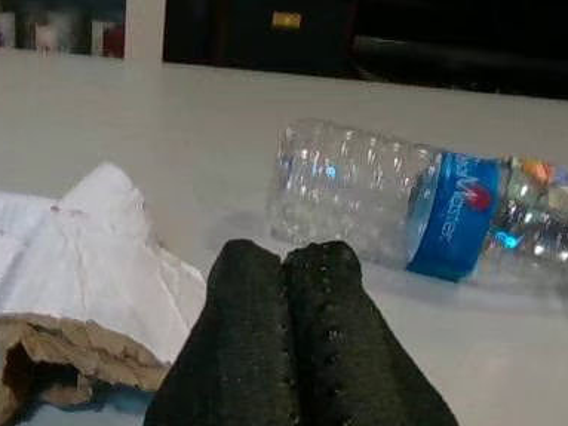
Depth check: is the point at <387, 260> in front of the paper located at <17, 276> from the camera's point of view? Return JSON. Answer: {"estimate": false}
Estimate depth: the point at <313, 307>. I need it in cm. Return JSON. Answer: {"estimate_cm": 7.7}
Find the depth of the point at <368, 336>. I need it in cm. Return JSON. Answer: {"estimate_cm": 7.0}
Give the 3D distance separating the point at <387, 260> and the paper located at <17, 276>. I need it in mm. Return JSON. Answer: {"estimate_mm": 138}
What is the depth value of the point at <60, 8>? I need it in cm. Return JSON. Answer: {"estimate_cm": 94.0}
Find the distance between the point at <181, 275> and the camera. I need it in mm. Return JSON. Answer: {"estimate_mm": 194}
